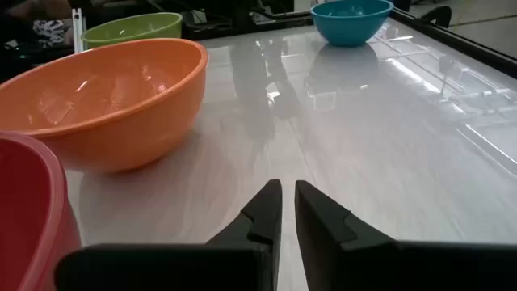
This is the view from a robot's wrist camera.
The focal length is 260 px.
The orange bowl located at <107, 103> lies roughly 343 mm from the fingertips.
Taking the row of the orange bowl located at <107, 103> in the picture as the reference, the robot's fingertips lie below it.
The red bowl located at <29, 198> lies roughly 178 mm from the fingertips.
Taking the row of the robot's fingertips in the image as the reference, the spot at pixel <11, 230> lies below it.
